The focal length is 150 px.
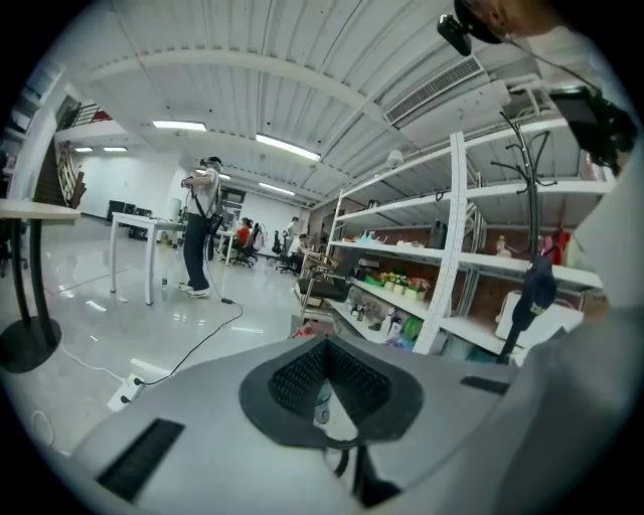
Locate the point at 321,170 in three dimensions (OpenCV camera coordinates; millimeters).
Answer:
(-82, -2300, 3632)

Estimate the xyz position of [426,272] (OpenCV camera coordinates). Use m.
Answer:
(1.187, 0.157, 1.589)

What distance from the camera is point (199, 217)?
133.8cm

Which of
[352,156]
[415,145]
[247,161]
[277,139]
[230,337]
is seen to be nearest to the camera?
[230,337]

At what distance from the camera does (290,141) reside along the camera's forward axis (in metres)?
2.713

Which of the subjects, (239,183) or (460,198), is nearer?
(460,198)

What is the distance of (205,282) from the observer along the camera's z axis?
152.2cm

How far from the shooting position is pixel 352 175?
3.640 metres

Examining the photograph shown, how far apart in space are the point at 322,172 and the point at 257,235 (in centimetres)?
241.7

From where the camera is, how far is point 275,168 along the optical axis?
4.078m

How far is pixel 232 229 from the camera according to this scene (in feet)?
11.208

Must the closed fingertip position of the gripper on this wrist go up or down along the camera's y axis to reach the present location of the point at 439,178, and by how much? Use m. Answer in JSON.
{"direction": "up", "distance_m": 0.913}

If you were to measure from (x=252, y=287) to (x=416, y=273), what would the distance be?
96.98 inches

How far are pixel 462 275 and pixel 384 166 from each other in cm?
230.3

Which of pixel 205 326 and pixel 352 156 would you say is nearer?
pixel 205 326

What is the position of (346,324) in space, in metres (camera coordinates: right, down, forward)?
(0.283, 0.849, 1.862)

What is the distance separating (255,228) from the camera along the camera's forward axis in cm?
371.4

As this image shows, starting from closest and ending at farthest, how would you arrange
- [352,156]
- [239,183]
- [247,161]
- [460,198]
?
[460,198]
[352,156]
[247,161]
[239,183]

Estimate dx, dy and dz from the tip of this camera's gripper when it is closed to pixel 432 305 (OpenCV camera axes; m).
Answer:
(0.717, 0.262, 0.770)

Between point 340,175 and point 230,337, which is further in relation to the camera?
point 340,175

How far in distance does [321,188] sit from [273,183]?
1.707 metres

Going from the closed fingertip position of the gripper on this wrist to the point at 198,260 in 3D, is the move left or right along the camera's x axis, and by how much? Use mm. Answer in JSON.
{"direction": "left", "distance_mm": 1432}

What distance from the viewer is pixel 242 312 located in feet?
4.921

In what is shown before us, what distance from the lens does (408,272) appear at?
1807 millimetres

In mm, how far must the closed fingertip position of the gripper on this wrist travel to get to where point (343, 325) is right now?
1905

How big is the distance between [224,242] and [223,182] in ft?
9.497

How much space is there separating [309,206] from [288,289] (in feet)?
12.094
